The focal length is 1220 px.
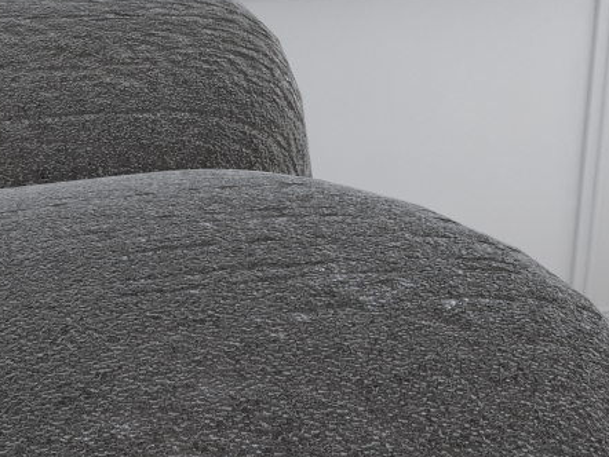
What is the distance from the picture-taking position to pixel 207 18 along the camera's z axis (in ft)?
0.98

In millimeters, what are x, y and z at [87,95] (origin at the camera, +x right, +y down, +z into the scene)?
(-44, -27, 256)

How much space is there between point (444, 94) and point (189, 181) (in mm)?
2227

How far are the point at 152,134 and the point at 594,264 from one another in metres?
2.47

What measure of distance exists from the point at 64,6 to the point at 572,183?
2.35 m

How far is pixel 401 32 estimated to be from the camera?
2324 mm

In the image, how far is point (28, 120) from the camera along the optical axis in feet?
0.81

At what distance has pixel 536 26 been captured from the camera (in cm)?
240

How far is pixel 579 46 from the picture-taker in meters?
2.44

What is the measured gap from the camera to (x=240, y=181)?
204 millimetres

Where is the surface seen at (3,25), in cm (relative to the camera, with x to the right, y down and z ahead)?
(-7, -5, 28)

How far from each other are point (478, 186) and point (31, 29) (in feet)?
7.41

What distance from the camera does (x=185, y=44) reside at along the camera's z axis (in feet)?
0.92

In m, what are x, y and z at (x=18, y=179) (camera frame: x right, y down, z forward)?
(-0.05, -0.01, 0.23)

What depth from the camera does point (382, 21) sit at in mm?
2305

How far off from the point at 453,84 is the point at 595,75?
12.1 inches

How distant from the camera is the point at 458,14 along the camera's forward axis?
2.34 m
